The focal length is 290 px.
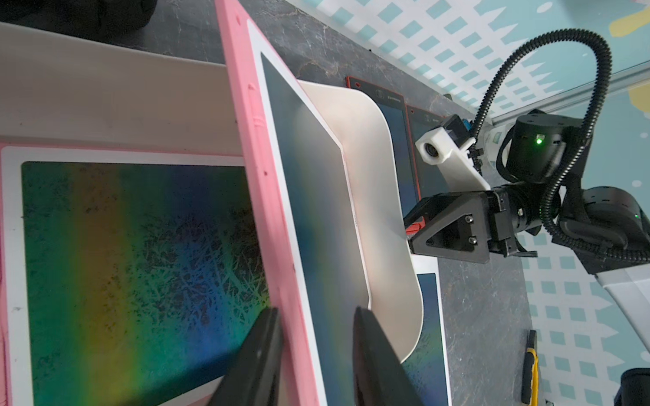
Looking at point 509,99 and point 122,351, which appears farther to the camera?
point 509,99

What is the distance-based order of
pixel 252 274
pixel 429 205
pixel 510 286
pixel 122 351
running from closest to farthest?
pixel 122 351, pixel 252 274, pixel 429 205, pixel 510 286

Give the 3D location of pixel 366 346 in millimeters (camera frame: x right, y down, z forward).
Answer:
(11, 37, 80)

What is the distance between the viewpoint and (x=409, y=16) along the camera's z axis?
0.457 metres

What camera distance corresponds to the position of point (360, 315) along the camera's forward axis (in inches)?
3.73

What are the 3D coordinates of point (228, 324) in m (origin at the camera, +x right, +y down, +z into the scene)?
(-0.084, 0.098, 0.245)

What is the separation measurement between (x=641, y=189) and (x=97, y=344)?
3.270 feet

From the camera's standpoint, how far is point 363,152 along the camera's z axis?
1.081ft

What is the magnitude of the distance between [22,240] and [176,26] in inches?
8.34

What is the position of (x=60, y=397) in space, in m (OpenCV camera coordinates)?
(-0.159, 0.110, 0.166)

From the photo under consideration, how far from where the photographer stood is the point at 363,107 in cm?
30.5

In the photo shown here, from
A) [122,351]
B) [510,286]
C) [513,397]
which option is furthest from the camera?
[510,286]

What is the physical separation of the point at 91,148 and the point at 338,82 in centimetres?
33.4

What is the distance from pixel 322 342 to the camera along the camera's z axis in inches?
4.46

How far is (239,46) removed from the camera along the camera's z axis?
10.4cm

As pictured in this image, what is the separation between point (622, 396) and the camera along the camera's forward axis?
0.360m

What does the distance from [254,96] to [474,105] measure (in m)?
0.792

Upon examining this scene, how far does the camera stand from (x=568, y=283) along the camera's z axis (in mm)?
749

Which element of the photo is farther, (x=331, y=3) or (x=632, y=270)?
(x=331, y=3)

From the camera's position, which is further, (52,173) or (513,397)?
(513,397)

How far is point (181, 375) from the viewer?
214mm

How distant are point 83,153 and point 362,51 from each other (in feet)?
1.441

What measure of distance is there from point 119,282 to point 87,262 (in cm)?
2.3
